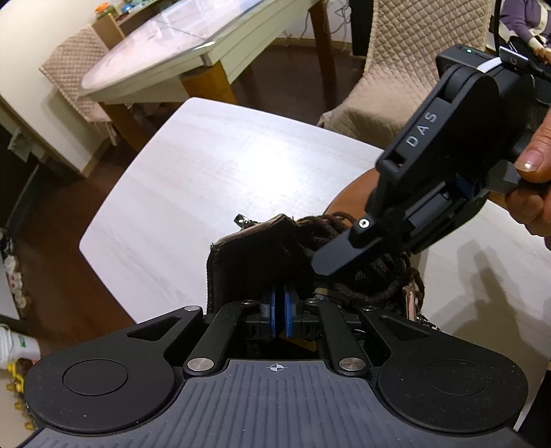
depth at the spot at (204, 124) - 0.441 m
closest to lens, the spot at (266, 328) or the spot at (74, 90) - the spot at (266, 328)
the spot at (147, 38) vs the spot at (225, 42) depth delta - 0.137 m
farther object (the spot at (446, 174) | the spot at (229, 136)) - the spot at (229, 136)
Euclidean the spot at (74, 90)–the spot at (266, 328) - 1.752 m
